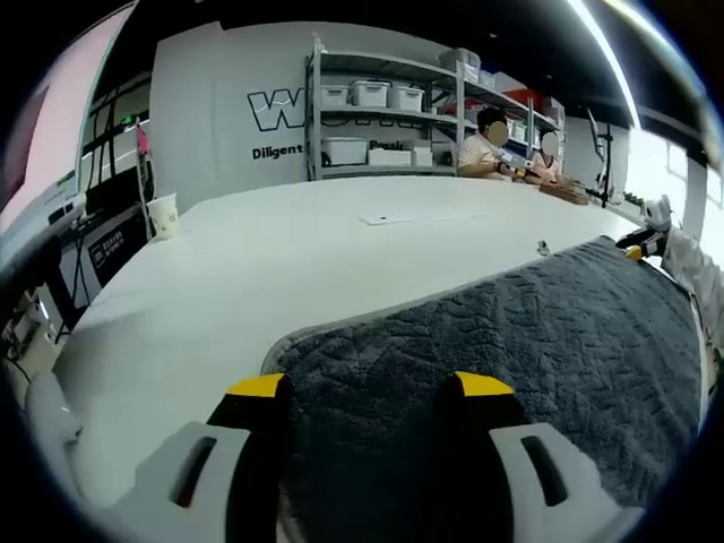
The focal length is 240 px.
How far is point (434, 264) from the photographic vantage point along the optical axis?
0.24 metres

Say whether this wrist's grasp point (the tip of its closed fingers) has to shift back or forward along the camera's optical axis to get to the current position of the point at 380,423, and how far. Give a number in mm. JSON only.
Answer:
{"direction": "back", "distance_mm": 28}

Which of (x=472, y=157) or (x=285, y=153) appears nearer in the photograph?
(x=472, y=157)

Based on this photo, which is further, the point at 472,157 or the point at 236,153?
the point at 236,153

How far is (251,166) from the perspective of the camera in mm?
2114

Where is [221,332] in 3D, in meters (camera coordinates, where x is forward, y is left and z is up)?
(0.151, 0.109, -0.046)

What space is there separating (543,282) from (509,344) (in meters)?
0.12

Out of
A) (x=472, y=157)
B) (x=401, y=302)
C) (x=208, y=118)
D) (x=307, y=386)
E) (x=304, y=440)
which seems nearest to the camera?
(x=304, y=440)

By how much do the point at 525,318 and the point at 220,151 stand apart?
2666 millimetres

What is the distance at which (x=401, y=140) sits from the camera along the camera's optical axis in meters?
2.61

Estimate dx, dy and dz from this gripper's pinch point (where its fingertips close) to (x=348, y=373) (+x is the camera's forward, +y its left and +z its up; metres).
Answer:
(-0.001, 0.007, -0.006)

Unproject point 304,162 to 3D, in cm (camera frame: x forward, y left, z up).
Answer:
(232.4, 66.2, 116.6)

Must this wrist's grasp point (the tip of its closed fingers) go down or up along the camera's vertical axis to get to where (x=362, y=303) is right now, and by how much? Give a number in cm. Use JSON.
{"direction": "up", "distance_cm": 2.5}

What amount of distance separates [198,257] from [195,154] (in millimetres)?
2390

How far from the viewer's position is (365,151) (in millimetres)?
2156

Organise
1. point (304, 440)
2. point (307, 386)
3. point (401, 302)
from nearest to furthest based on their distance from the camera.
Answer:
point (304, 440) → point (307, 386) → point (401, 302)

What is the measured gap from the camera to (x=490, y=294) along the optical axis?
18.9 centimetres

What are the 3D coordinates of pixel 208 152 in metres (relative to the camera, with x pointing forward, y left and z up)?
(1.808, 1.597, 1.202)

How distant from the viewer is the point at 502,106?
2598 mm

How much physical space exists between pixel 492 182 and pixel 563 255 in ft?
3.03

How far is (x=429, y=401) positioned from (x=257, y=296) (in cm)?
16.0

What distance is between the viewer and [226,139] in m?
1.85

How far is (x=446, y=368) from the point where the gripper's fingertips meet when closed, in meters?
0.05

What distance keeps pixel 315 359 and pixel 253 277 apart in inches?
5.11

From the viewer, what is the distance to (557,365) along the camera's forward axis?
0.11 m

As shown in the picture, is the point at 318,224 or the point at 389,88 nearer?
the point at 318,224

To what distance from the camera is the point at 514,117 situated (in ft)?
9.23
